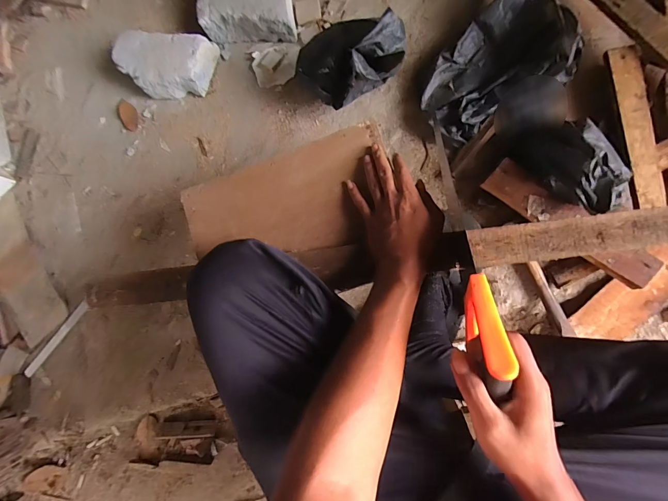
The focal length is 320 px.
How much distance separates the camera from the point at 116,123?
77.5cm

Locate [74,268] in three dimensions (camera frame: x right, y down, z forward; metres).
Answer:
(-0.619, 0.042, 0.773)

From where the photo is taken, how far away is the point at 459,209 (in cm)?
63.9

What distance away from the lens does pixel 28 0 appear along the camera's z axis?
0.806 metres

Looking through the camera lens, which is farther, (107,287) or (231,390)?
(107,287)

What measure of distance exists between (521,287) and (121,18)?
3.582 feet

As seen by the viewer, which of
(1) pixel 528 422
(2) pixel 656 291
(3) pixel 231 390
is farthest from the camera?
(2) pixel 656 291

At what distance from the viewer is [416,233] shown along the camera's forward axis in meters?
0.389

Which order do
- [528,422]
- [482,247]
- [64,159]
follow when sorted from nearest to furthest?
1. [528,422]
2. [482,247]
3. [64,159]

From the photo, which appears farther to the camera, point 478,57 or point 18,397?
point 18,397

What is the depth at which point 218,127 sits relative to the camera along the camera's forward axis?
73.2 cm

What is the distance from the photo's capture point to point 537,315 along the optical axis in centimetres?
64.4

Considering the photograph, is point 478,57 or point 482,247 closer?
point 482,247

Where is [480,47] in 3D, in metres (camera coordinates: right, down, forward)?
(0.282, -0.391, 0.625)

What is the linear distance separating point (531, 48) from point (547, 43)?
24mm

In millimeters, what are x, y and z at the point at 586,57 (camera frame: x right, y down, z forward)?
(490, -375, 629)

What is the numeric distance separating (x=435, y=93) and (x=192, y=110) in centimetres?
53.7

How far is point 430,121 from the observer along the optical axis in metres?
0.647

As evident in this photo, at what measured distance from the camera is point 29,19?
82.2 cm

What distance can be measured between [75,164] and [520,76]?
98.9cm

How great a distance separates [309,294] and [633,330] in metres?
0.644

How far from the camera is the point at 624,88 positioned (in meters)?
0.572

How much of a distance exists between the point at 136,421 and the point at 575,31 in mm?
1172
